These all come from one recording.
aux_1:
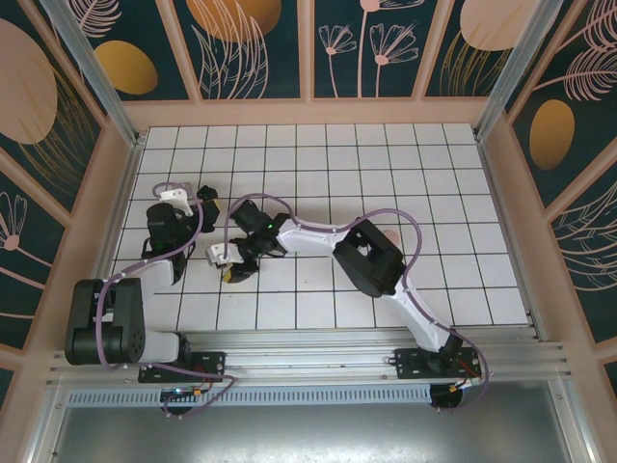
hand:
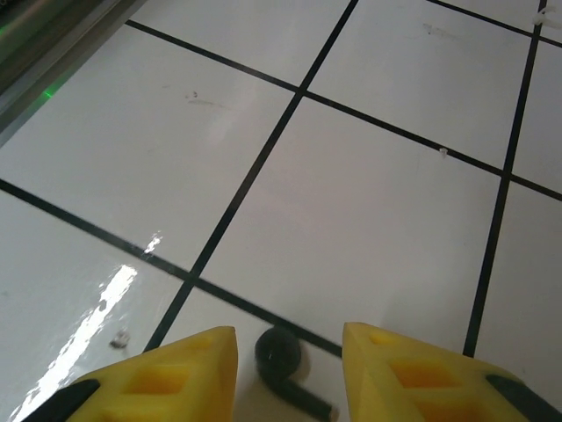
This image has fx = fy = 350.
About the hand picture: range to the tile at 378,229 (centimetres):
13.9
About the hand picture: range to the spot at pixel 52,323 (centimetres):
11.7
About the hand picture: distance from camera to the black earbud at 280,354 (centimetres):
11.3
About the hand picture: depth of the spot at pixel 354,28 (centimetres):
18.5
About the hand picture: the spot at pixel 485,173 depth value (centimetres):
15.3
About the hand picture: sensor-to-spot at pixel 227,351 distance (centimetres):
8.1
